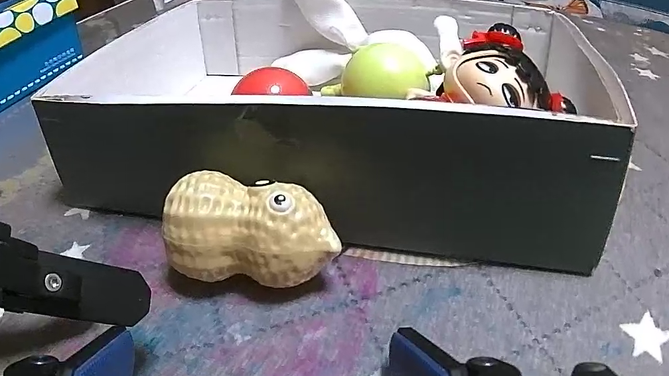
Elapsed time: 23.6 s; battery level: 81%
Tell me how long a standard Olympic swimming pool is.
A standard Olympic swimming pool is 50 metres long.
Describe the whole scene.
An open box with a dark outside and white inside sits on a grey fabric surface with white stars and pink and purple patches. Inside are a red rounded object, a light green round one, something white and floppy, and a doll with black hair and red decorations. A tan peanut-shaped toy with googly-style eyes lies in front of the box, and parts of a black and blue gripper show along the bottom edge.
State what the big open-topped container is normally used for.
Storing or carrying items
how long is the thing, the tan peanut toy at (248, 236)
7.0 cm
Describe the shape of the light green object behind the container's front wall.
Round, like a ball
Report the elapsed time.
The elapsed time is 23.6 seconds.
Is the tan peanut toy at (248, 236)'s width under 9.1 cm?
yep
